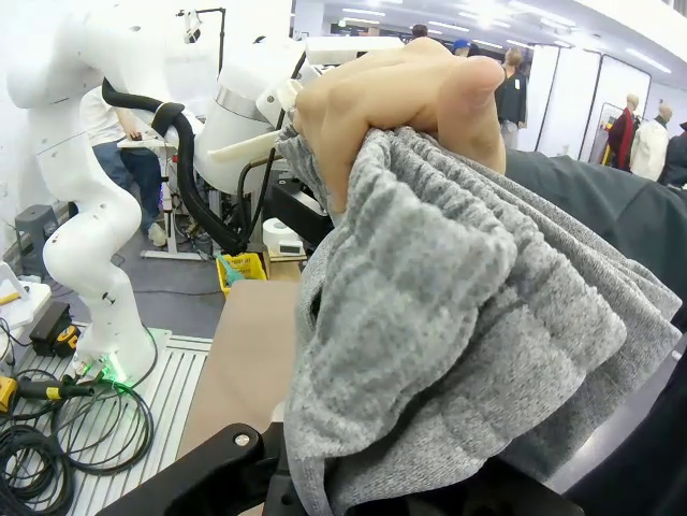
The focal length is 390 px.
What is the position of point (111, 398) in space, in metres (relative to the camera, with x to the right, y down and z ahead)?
(-0.503, 0.279, 0.708)

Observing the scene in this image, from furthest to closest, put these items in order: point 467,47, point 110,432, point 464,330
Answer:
point 467,47 → point 110,432 → point 464,330

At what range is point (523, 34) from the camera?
16.199 feet

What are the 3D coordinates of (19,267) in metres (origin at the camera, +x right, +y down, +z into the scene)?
(-2.253, -0.015, 2.045)

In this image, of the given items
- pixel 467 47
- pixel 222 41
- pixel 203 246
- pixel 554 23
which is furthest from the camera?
pixel 554 23

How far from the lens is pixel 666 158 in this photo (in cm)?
243.8

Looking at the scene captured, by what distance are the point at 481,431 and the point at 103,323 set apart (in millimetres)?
804

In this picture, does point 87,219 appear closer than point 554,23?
Yes

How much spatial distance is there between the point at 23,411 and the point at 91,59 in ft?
2.411

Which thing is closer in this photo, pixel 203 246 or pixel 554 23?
pixel 203 246

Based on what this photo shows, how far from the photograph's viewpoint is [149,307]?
2106 millimetres

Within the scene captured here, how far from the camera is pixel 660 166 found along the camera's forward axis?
2.487m

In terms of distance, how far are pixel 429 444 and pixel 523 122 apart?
15.136 ft

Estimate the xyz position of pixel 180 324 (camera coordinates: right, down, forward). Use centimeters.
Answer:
(-91.0, 30.6, 204.3)

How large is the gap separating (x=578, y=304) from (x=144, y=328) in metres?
0.932

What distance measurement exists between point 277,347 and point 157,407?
0.999ft

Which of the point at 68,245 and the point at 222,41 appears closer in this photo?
the point at 68,245

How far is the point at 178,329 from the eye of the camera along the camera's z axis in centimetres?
201.0

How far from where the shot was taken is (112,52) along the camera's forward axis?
1.452 feet

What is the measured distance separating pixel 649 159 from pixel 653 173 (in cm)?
12.4

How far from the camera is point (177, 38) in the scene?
2.022m

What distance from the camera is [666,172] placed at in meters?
2.440

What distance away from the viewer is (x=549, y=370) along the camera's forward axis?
64 mm
